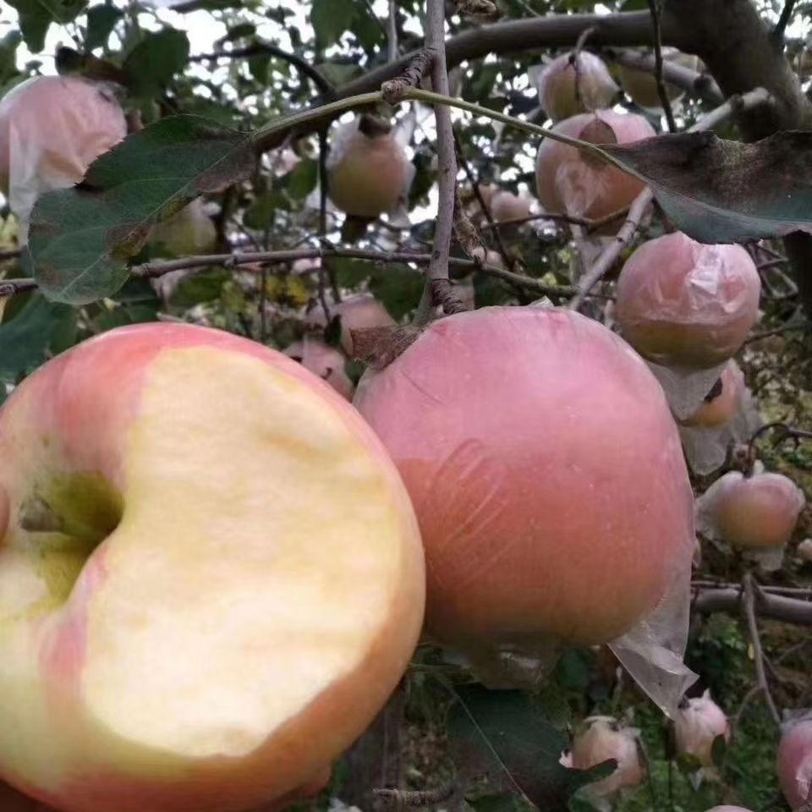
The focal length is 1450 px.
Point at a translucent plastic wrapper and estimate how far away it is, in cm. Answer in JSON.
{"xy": [541, 493], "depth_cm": 37.0}
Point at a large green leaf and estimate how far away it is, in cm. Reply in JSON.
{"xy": [128, 204], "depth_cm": 41.0}
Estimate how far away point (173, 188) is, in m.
0.413
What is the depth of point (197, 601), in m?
0.313
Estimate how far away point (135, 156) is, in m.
0.411
